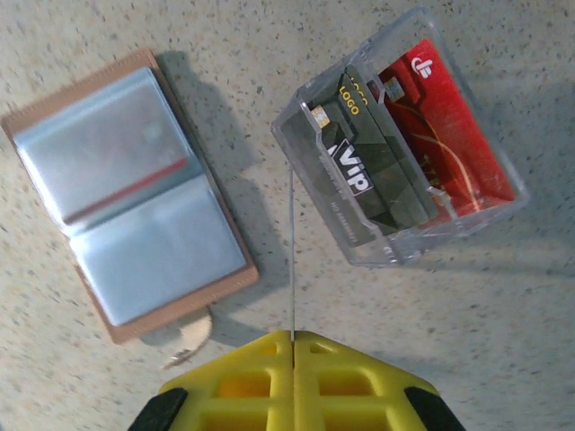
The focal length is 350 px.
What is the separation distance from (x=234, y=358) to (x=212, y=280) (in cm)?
14.9

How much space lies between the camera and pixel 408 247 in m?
0.193

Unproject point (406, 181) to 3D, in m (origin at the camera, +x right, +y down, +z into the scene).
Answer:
(0.058, -0.018, 0.174)

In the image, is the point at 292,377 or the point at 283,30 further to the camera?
the point at 283,30

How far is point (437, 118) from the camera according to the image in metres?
0.167

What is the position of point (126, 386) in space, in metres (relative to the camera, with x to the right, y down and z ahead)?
(-0.109, 0.112, 0.233)

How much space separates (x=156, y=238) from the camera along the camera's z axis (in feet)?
0.709

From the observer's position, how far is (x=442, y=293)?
0.743 feet

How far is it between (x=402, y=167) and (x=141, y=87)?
0.520 feet

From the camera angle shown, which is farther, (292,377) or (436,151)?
(436,151)

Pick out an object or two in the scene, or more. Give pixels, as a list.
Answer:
- clear box (355, 243)

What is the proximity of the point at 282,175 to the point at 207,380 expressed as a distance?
0.168 meters

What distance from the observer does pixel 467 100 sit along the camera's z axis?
6.24 inches

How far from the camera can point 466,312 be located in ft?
0.745

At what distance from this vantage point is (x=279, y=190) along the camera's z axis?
0.732ft

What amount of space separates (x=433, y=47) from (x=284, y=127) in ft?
0.302

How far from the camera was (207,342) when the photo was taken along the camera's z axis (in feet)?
0.756

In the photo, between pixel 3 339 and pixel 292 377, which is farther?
pixel 3 339
